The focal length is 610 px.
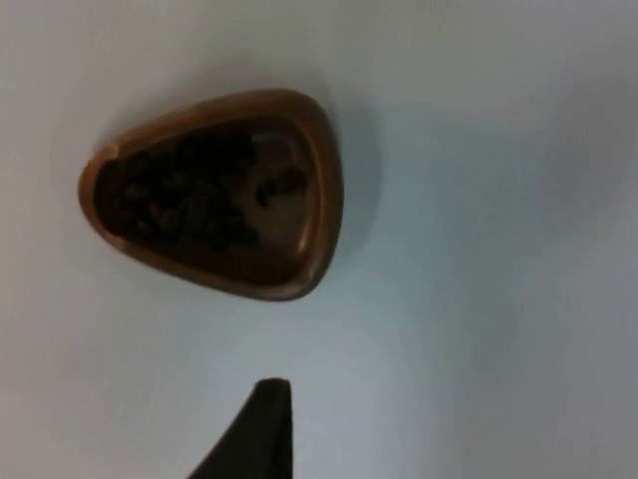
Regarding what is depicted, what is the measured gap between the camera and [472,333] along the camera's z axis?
0.819 feet

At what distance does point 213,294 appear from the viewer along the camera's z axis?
246 millimetres

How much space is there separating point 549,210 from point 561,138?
2.8cm

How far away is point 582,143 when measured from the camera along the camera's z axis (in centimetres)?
23.5

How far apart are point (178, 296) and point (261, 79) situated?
92 millimetres

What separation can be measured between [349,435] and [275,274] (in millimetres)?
80

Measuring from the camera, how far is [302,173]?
233 millimetres

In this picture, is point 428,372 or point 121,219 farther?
point 428,372

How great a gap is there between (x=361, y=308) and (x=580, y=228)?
3.62 inches

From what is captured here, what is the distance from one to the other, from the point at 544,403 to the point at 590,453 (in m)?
0.031

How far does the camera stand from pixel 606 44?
22.7cm

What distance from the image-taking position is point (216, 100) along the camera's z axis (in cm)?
21.8

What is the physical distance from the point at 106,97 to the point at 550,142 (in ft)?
0.557

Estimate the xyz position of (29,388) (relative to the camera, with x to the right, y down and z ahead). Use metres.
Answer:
(-0.119, 0.055, 0.254)

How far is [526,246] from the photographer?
0.243 metres

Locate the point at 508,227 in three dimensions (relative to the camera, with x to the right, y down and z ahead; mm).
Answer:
(75, -12, 241)

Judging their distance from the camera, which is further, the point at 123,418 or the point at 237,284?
the point at 123,418

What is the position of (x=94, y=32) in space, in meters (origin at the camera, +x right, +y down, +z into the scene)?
(-0.083, -0.083, 0.227)

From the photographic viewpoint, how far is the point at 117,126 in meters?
0.233

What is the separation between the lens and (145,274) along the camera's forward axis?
9.63 inches
